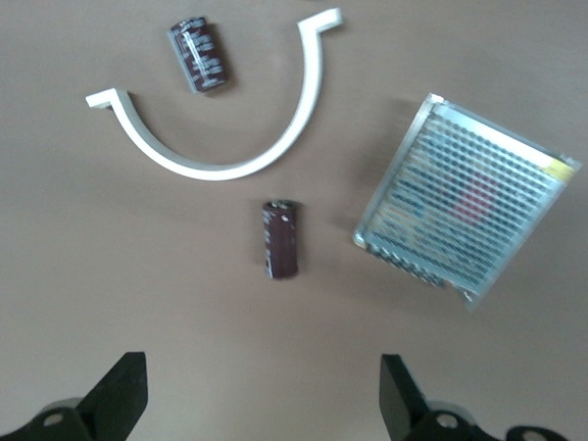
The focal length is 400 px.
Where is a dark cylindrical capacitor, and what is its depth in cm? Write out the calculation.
Location: (279, 213)
Opposite edges: (278, 200), (281, 277)
Size in pixels = √((281 − 278)² + (277 − 200)²) = 77 px
Physical size ≈ 6.5 cm
Distance = focal length × physical size / size in pixels = 400 × 6.5 / 77 = 33.8 cm
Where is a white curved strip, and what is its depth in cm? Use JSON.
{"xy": [310, 28], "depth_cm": 26.9}
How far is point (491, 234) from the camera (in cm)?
28.5
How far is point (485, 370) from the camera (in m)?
0.364
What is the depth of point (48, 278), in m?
0.387
